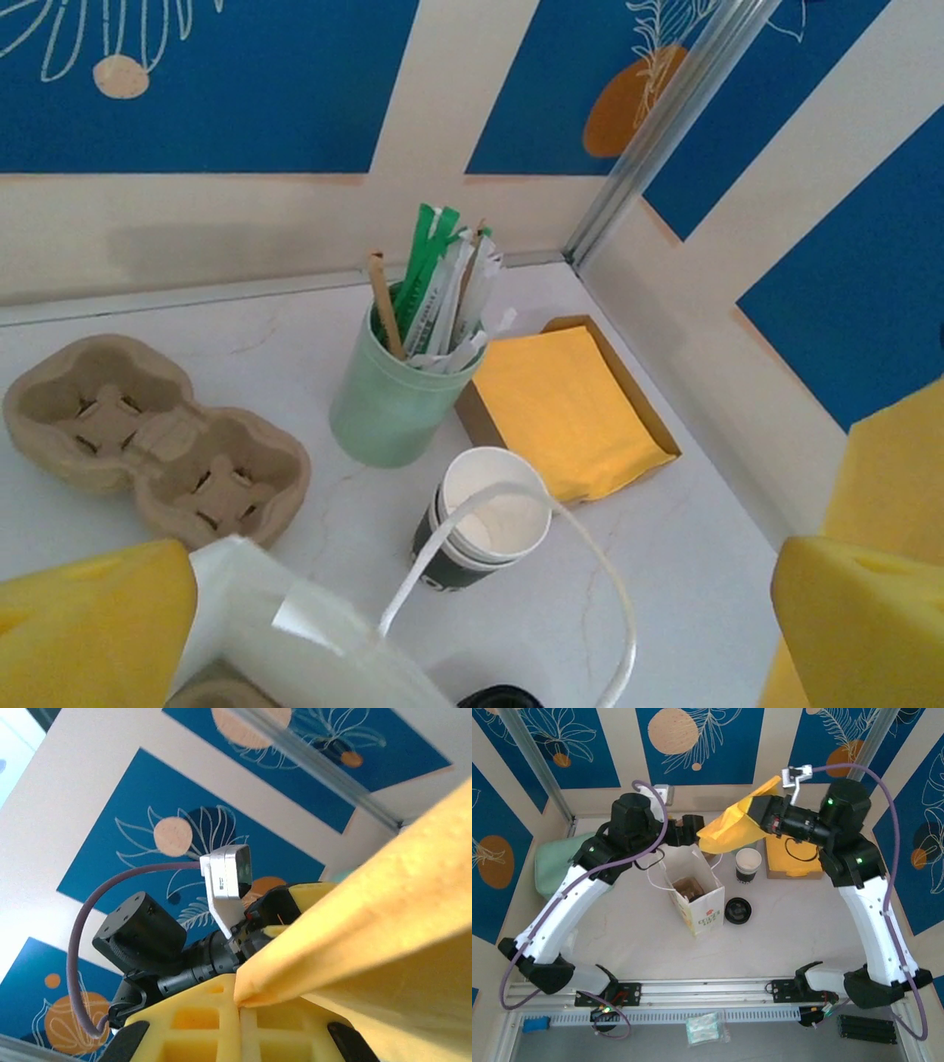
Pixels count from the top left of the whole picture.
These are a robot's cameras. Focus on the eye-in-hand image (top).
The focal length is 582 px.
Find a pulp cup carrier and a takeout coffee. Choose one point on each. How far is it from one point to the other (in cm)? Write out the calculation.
Pulp cup carrier: at (149, 450), depth ≈ 41.0 cm
Takeout coffee: at (479, 524), depth ≈ 41.5 cm
Difference in the image plane ≈ 24.2 cm
Depth difference = 41.5 − 41.0 = 0.5 cm
Total distance = √(difference in the image plane² + depth difference²) = √(24.2² + 0.5²) = 24.2 cm
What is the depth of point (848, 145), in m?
0.62
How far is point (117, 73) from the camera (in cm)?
42.8
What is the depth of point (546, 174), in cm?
76.7
